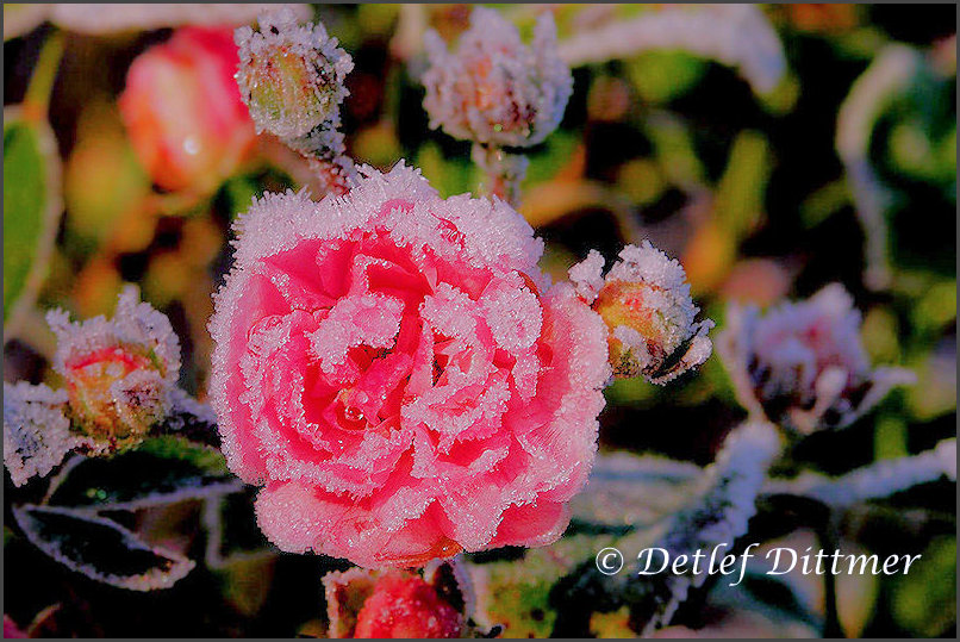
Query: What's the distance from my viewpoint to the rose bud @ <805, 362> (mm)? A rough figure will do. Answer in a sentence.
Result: The distance between the lens and the rose bud @ <805, 362> is 146 millimetres.
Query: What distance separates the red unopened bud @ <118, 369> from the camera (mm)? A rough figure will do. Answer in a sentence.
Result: From the lens, the red unopened bud @ <118, 369> is about 133 millimetres away.
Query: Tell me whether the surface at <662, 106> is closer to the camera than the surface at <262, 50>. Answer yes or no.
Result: no
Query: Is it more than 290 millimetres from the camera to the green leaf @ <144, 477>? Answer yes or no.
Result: no
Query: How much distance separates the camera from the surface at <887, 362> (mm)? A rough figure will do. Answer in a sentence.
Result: The depth of the surface at <887, 362> is 154 millimetres.
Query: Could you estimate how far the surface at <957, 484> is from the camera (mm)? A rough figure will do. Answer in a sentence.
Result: The surface at <957, 484> is at a depth of 150 millimetres.
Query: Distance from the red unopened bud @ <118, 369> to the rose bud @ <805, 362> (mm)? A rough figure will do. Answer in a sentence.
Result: From the rose bud @ <805, 362> to the red unopened bud @ <118, 369> it is 81 millimetres.
